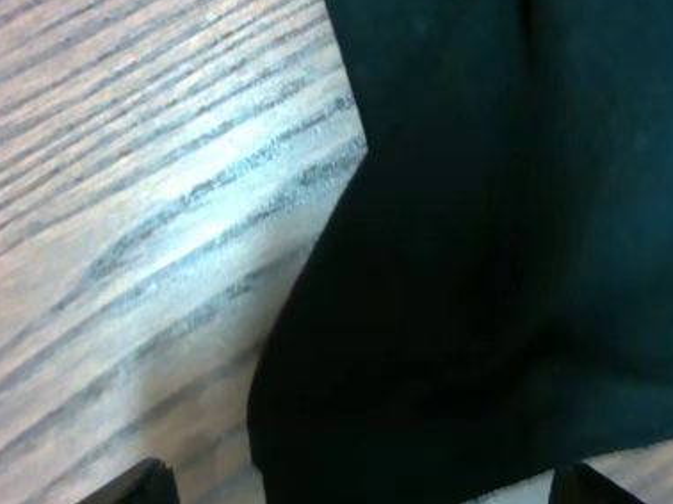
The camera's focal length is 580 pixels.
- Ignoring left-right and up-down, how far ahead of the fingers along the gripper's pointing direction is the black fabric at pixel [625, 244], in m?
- Approx. 0.03 metres
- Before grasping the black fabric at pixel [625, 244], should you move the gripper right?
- Yes
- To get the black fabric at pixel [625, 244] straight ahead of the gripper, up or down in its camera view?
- Up
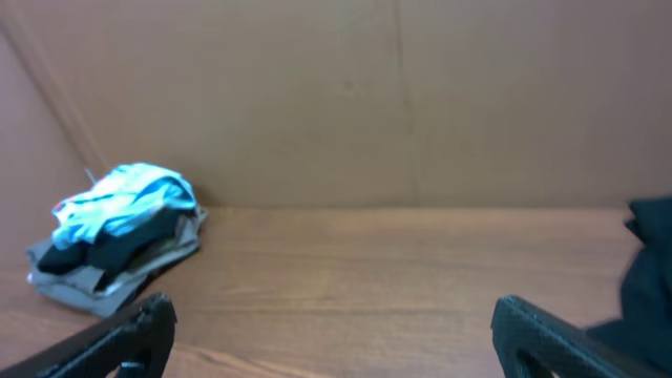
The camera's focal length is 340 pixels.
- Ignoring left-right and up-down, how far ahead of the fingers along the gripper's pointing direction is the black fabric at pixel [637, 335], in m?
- Approx. 0.19 metres
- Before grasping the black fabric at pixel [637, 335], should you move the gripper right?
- Yes
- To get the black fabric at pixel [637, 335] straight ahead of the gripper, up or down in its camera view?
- Down
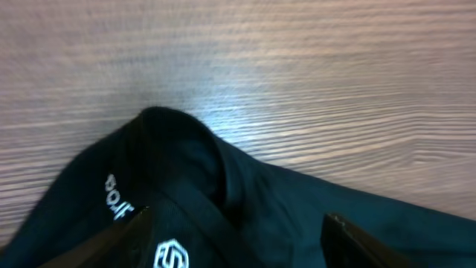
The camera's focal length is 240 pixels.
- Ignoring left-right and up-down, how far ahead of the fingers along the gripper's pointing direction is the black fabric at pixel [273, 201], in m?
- Approx. 0.07 metres
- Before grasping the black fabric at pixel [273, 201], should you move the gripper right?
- Yes
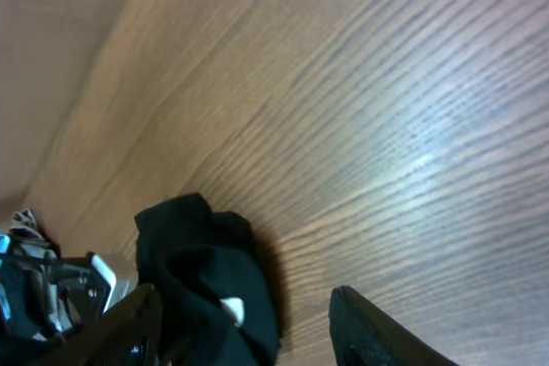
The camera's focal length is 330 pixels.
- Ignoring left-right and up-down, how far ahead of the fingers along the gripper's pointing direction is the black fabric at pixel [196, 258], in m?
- Approx. 0.21 metres
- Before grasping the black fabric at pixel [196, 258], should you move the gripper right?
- No
